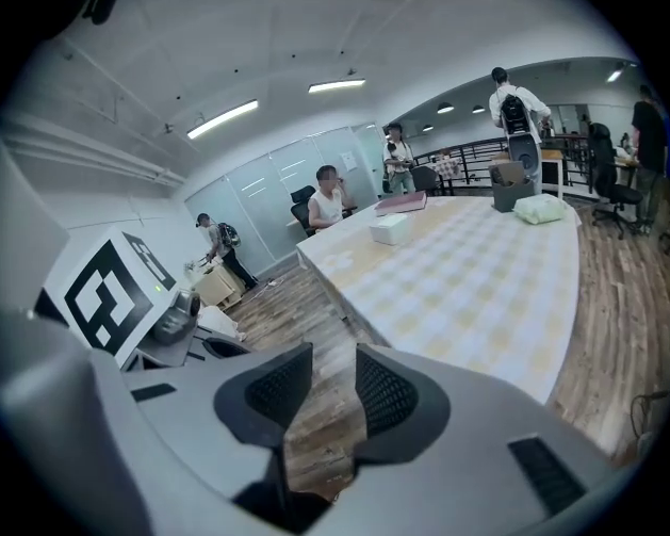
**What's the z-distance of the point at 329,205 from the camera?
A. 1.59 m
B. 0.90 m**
A.

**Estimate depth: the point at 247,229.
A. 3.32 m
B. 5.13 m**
A.

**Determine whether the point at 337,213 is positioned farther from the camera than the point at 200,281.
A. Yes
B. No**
B.

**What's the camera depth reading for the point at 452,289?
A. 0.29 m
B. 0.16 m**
A.

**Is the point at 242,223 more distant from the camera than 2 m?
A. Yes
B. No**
A.

